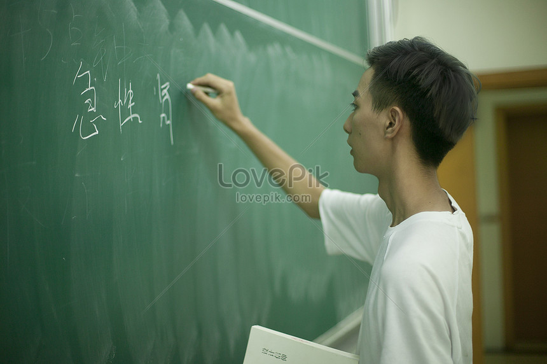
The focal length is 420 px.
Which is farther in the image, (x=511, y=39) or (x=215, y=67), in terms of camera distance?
(x=511, y=39)

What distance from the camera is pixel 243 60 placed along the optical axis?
1272 mm

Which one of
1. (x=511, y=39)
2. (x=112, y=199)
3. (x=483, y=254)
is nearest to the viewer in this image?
(x=112, y=199)

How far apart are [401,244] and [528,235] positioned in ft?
10.5

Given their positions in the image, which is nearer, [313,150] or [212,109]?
[212,109]

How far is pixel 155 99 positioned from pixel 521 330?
3661mm

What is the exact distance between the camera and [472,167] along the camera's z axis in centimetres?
229

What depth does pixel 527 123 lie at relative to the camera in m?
3.49

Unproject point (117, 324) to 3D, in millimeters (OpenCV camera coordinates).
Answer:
(-341, 312, 924)

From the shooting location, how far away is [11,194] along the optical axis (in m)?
0.74

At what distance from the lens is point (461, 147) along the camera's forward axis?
2.30 m

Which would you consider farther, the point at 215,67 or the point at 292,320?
the point at 292,320

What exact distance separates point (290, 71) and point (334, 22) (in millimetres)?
465

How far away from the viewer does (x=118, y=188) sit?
931 millimetres

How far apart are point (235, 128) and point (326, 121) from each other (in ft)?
2.10

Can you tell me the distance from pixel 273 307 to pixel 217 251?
0.35 metres

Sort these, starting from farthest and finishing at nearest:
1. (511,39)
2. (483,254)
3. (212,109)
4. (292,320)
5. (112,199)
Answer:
1. (483,254)
2. (511,39)
3. (292,320)
4. (212,109)
5. (112,199)

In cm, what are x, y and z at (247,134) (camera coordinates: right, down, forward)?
(-8, -14, 121)

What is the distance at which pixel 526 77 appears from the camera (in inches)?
86.2

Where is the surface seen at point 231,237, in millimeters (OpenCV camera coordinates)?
(-124, 161, 1230)

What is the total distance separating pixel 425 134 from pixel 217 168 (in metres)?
0.56

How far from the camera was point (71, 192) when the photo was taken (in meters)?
0.83

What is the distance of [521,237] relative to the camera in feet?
11.3
